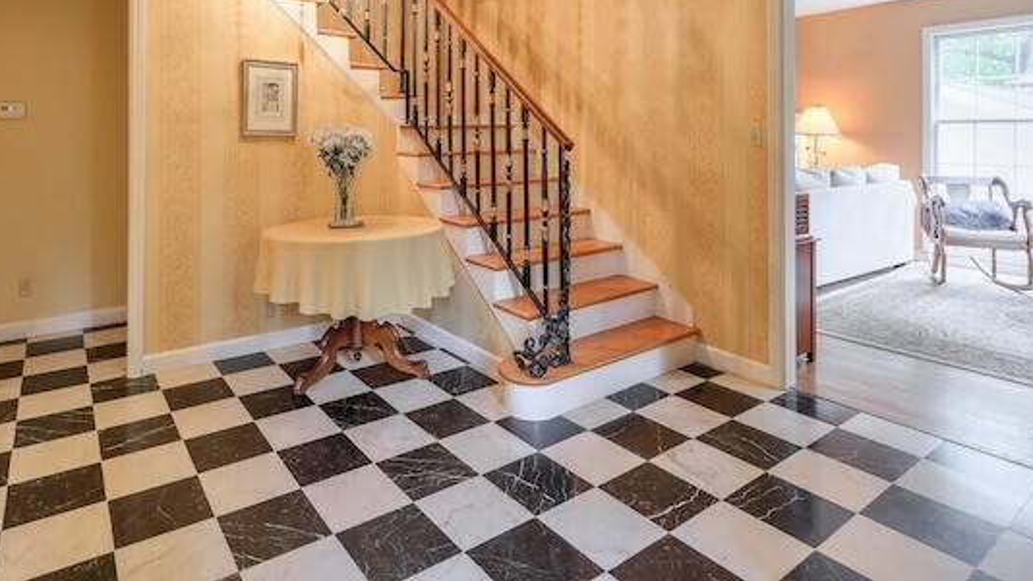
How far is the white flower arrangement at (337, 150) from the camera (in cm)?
309.2
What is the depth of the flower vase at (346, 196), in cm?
321.5
